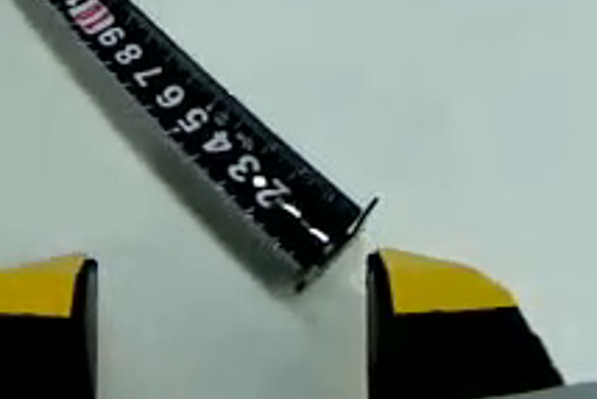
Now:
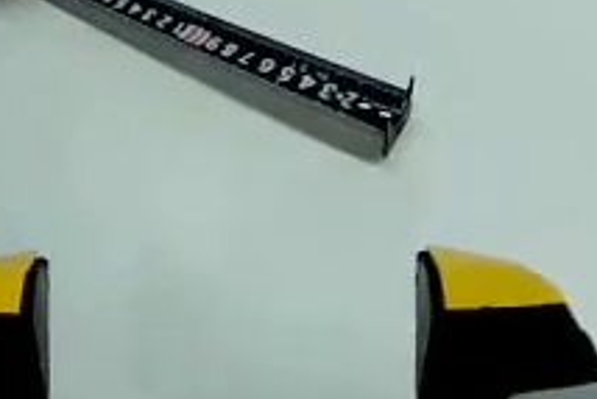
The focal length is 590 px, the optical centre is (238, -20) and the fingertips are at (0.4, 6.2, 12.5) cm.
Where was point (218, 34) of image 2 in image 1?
[123, 26]
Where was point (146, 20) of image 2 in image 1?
out of view
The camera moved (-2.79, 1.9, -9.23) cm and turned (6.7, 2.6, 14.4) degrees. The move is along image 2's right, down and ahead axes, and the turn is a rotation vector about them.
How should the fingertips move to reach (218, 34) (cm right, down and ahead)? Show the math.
Match in image 1: (123, 26)
Lens distortion: small
Corrected for the turn = (123, 26) rotated by (-6.7, -2.6, -14.4) degrees = (117, 128)
Disparity in x = 117 - 218 = -101 px
Pixels from centre = 117 - 238 = -121 px
Depth = (focal length * move right - pixels from centre * move ahead) / disparity = (590 * (-2.79) - (-121) * (-9.23)) / (-101) = (-1646.1 - 1116.83) / (-101) = -2762.93 / (-101) = 27.4 cm
Right of the camera = (x - centre x) * depth / focal length = (218 - 238) * 27.4 / 590 = -0.9 cm
Down from the camera = (y - centre y) * depth / focal length = (34 - (-20)) * 27.4 / 590 = 2.5 cm
Offset = (right, down, depth) - fingertips = (-0.9, 2.5, 27.4) - (0.4, 6.2, 12.5) = (-1.3, -3.7, 14.9) cm
Would the fingertips close on that exact spot? no
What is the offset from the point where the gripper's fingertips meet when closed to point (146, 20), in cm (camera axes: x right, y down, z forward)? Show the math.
Match in image 1: out of view, so can't triangulate
Depth by eye ≈ 28.0 cm
Right of the camera = (x - centre x) * depth / focal length = (146 - 238) * 28.0 / 590 = -4.4 cm
Down from the camera = (y - centre y) * depth / focal length = (20 - (-20)) * 28.0 / 590 = 1.9 cm
Offset = (right, down, depth) - fingertips = (-4.4, 1.9, 28.0) - (0.4, 6.2, 12.5) = (-4.8, -4.3, 15.5) cm
Would the fingertips close on that exact spot? no
